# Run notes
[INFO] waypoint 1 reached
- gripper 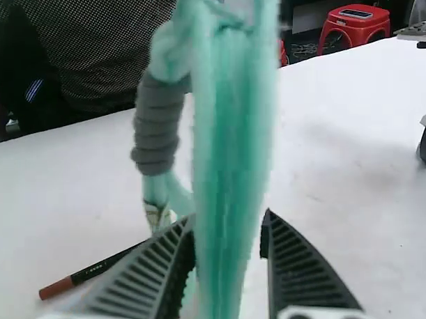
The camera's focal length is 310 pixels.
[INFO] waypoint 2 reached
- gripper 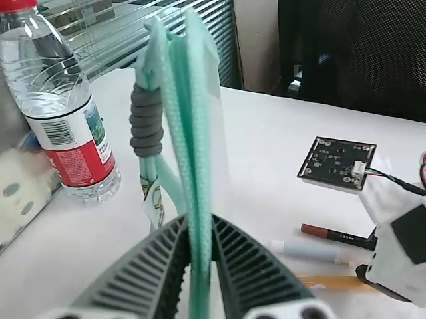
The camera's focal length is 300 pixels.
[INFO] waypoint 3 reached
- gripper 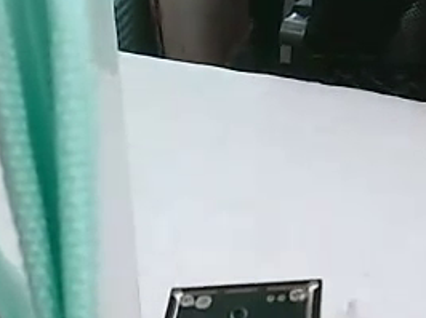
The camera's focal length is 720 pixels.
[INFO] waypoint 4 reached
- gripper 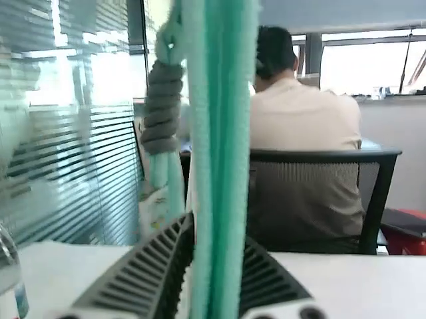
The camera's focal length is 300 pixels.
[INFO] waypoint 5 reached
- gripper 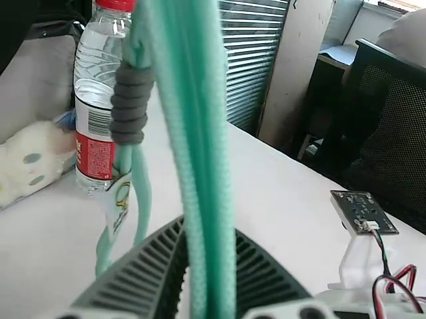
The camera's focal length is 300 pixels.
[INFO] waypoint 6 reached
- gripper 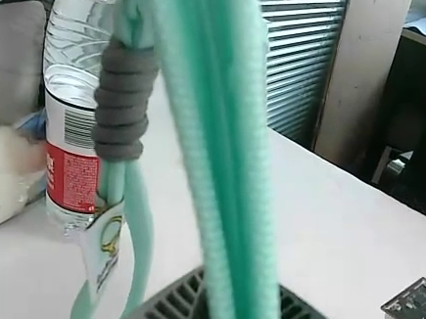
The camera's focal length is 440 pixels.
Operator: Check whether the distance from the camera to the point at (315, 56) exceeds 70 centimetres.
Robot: yes
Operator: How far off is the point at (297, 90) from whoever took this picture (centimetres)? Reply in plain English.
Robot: Relative to the camera, the point at (297, 90) sits at a depth of 103.3 centimetres.
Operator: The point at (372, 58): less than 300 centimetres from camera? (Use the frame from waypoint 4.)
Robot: yes
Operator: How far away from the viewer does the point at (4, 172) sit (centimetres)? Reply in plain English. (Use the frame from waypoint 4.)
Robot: The point at (4, 172) has a depth from the camera of 66.5 centimetres.
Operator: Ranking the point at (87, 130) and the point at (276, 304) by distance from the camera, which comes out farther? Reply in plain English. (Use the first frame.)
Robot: Depth comparison of the point at (87, 130) and the point at (276, 304): the farther is the point at (87, 130).
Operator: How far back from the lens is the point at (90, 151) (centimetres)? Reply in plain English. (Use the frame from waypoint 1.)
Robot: Looking through the camera, the point at (90, 151) is about 40.4 centimetres away.
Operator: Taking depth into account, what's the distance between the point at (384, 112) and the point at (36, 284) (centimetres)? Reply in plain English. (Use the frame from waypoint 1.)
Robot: The distance of the point at (384, 112) from the point at (36, 284) is about 42.8 centimetres.
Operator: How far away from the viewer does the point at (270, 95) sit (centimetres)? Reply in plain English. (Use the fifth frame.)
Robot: The camera depth at the point at (270, 95) is 109.9 centimetres.
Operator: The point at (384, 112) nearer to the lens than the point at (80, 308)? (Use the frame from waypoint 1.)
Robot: no
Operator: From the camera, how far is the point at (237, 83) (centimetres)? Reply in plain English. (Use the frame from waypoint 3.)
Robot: The point at (237, 83) has a depth from the camera of 51.5 centimetres.
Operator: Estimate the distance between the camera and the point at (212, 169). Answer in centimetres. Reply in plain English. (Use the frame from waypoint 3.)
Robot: From the lens, the point at (212, 169) is about 43.5 centimetres away.
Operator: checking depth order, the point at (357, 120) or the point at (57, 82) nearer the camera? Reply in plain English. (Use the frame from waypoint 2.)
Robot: Weighing the point at (357, 120) against the point at (57, 82) for camera distance, the nearer is the point at (57, 82).
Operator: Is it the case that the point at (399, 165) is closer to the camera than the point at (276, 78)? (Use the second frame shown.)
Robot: yes
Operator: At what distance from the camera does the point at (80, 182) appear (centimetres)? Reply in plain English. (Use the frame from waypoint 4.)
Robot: The camera is separated from the point at (80, 182) by 89.7 centimetres.
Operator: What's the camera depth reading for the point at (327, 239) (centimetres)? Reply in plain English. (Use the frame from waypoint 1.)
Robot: Relative to the camera, the point at (327, 239) sits at a depth of 27.0 centimetres.
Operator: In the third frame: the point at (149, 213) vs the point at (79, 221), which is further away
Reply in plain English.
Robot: Of the pair the point at (149, 213) and the point at (79, 221), the one farther out is the point at (149, 213).
